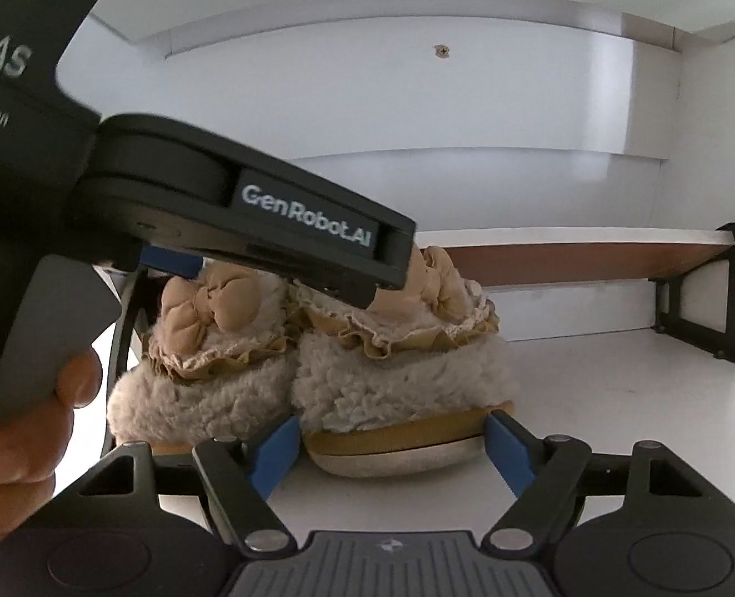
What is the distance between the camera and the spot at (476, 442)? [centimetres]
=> 15.8 centimetres
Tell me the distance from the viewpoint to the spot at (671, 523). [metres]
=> 0.047 metres
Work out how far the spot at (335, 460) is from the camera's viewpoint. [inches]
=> 6.2 inches
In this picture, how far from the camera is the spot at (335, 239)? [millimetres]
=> 98 millimetres
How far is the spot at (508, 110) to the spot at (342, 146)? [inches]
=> 5.7 inches
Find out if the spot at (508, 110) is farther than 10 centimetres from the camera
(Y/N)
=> Y
